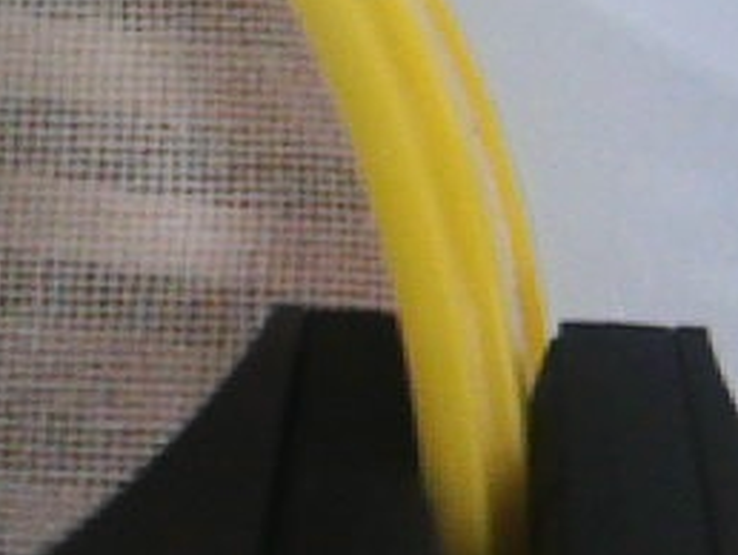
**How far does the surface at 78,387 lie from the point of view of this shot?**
15.7 centimetres

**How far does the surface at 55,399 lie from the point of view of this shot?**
15.8 centimetres

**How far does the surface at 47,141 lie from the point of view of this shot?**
15.7 centimetres

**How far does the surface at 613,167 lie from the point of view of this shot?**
24.2 centimetres

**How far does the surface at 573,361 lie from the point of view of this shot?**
10.6 centimetres

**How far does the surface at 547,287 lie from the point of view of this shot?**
24.2 centimetres

